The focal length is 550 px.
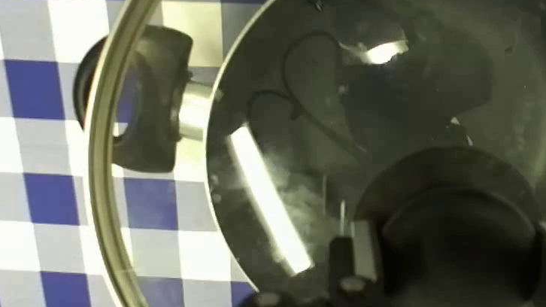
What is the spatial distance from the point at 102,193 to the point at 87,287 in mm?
310

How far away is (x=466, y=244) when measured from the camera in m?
0.145

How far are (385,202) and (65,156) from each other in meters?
0.357

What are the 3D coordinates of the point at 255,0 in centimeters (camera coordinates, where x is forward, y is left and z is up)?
(38.7, 1.1, 10.3)

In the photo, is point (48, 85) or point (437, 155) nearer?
point (437, 155)

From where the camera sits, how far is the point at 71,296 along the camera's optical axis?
1.650 ft

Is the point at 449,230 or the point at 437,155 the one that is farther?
the point at 437,155

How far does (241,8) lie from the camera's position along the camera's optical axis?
0.391 metres

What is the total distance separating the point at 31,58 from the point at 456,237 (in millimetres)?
380

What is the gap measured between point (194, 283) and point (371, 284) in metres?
0.373

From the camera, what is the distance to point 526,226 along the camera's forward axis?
0.146m

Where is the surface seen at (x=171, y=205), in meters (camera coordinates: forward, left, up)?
(0.457, 0.081, -0.043)

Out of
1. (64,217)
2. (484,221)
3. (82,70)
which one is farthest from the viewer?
(64,217)

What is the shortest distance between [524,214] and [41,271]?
0.450m

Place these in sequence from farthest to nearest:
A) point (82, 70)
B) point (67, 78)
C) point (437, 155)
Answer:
1. point (67, 78)
2. point (82, 70)
3. point (437, 155)

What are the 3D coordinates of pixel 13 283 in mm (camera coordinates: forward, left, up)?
(508, 223, -114)

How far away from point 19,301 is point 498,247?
478 mm

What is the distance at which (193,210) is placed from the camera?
1.491 feet

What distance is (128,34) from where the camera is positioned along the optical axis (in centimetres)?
20.6

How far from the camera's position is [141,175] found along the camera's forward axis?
17.86 inches

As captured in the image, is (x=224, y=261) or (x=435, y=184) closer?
(x=435, y=184)

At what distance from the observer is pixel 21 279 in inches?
19.91

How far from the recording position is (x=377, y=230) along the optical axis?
0.508 ft
